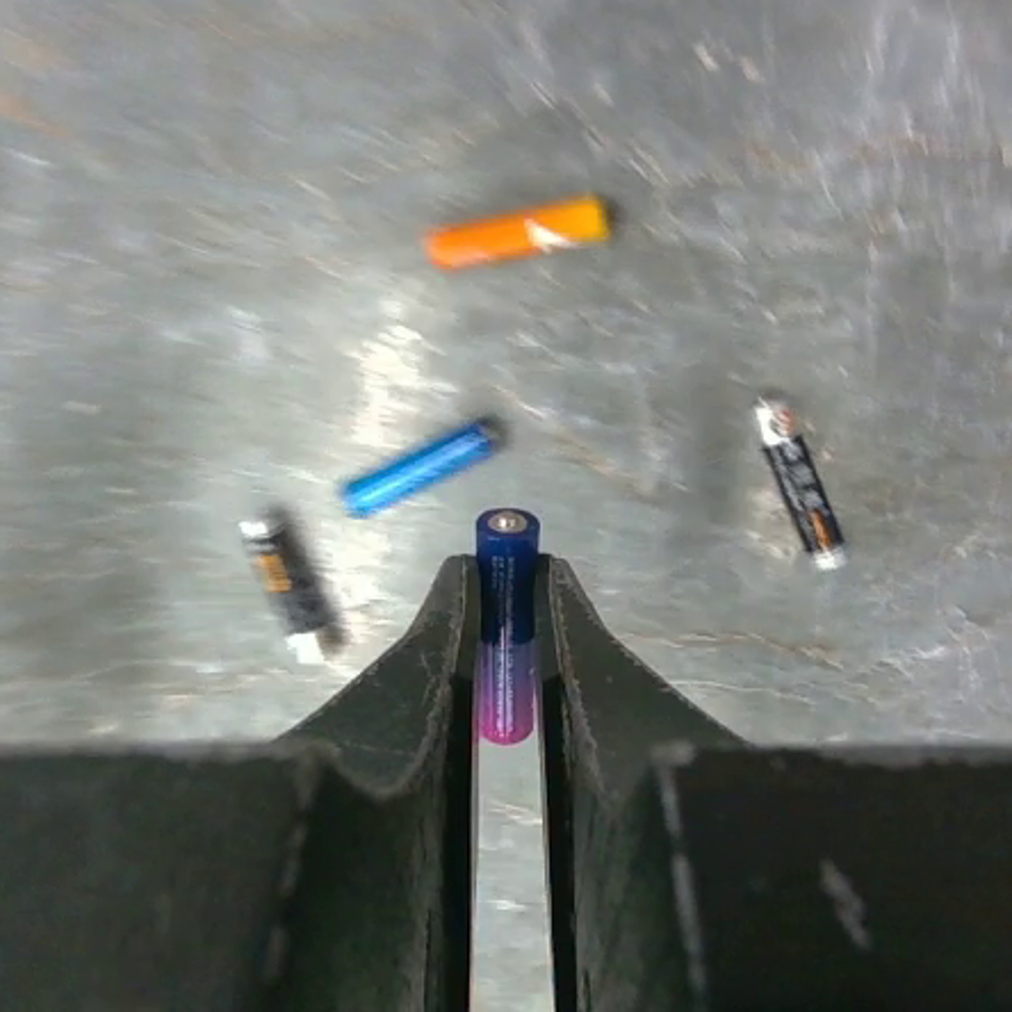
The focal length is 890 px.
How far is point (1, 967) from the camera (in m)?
0.030
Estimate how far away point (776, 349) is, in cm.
21.4
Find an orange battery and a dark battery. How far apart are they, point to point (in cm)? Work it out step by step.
Orange battery: at (566, 224), depth ≈ 21.0 cm
Dark battery: at (785, 447), depth ≈ 21.0 cm
Offset across the image ≈ 7.4 cm
Depth offset = 21.0 - 21.0 = 0.0 cm
Straight-line distance = √(offset across the image² + depth offset²) = √(7.4² + 0.0²) = 7.4 cm
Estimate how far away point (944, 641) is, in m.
0.217
